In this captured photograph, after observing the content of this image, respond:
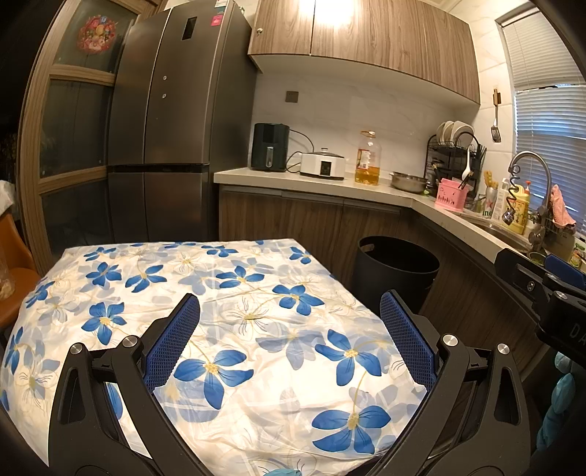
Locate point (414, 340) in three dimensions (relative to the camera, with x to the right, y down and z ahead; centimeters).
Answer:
(5.0, 4.3, 7.2)

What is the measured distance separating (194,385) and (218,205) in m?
0.999

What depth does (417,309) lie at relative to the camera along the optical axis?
1.522 ft

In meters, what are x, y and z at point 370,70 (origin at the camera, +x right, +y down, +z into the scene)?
(0.482, -0.982, 1.020)

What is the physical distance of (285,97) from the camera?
136.7cm

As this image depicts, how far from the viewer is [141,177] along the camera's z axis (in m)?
0.935

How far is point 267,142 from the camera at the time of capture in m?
1.246

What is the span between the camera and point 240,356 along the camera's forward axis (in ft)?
0.894

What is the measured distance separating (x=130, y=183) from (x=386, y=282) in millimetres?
1236

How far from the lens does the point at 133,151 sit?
0.894 m

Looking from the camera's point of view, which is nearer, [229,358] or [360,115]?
[229,358]

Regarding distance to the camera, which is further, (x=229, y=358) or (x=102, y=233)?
(x=102, y=233)

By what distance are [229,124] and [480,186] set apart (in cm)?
156.4

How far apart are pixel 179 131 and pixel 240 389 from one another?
1005 mm

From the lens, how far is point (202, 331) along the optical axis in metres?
0.299

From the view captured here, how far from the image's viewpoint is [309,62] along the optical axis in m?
1.068

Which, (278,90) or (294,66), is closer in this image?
(294,66)

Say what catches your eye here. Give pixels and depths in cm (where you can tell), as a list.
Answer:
- black trash bin (396,267)
- desk (227,304): 37.0 cm
- counter (330,183): 100.8 cm
